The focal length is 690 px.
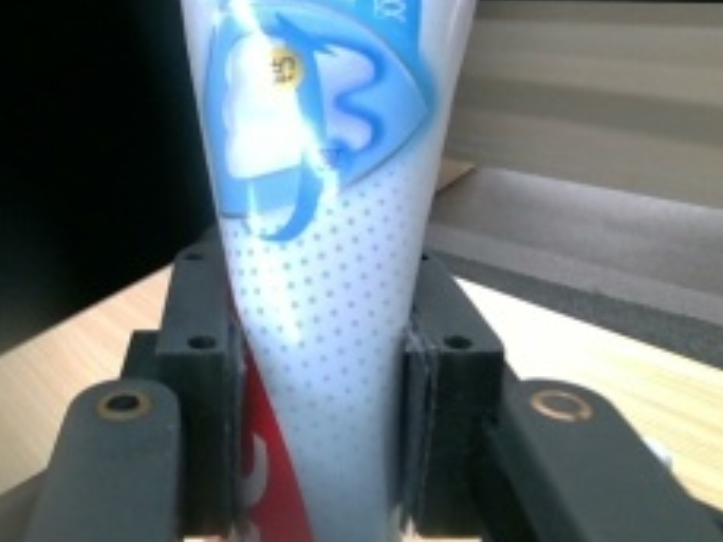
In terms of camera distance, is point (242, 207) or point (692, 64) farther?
point (692, 64)

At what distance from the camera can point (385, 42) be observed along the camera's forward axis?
0.256ft

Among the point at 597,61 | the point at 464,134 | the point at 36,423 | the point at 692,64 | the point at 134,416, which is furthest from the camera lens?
the point at 464,134

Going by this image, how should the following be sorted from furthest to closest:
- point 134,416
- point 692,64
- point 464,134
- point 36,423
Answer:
point 464,134, point 692,64, point 36,423, point 134,416

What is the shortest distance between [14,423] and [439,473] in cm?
40.8

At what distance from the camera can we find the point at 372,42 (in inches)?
3.06

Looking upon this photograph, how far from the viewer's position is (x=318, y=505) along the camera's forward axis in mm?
87

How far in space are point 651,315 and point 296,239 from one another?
1.510 m

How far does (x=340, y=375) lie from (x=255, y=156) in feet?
0.094

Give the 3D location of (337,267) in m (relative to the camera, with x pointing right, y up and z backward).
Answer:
(-0.003, 0.000, -0.084)

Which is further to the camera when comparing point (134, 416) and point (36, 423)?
point (36, 423)

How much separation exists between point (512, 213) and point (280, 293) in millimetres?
1558

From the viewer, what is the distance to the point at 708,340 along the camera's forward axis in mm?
1403

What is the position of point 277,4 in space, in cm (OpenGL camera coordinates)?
(-0.9, 3.0, -7.6)

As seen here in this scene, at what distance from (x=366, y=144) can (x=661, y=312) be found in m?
1.528

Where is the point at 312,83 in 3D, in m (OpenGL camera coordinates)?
(-0.006, 0.021, -0.078)

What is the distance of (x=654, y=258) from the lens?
145.5cm

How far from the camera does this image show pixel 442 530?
8.7cm

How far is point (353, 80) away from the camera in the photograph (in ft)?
0.257

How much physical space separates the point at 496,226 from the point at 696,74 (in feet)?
1.703

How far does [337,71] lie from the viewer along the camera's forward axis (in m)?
0.078

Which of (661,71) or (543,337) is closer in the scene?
(543,337)

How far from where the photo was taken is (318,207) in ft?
0.268
